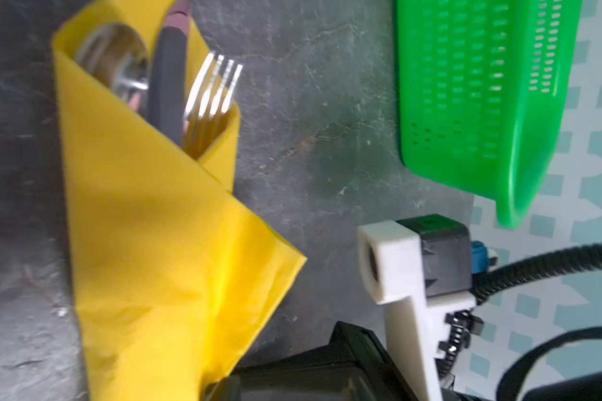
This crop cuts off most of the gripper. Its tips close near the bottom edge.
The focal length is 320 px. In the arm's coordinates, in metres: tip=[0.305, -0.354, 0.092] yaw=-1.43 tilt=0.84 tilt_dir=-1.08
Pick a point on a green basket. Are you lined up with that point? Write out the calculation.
Green basket: at (472, 60)
Going straight down, the gripper lands at: (186, 325)
Gap right in the image ≈ 0.195 m
Gap up in the image ≈ 0.119 m
Image right, in the arm's axes = (cos(yaw), sin(yaw)) = (cos(-1.43), sin(-1.43)) = (0.140, -0.990)
Image up, in the arm's axes = (-sin(yaw), cos(yaw)) = (0.990, 0.140)
Move = gap right * image right + gap up * image up = 0.195 * (0.140, -0.990) + 0.119 * (0.990, 0.140) = (0.145, -0.176) m
Goal = tip + move = (0.305, -0.354) + (0.145, -0.176) = (0.450, -0.530) m
Length of the move = sqrt(0.145^2 + (-0.176)^2) = 0.228 m
Lined up (within 0.02 m)? 0.228 >= 0.02, so no
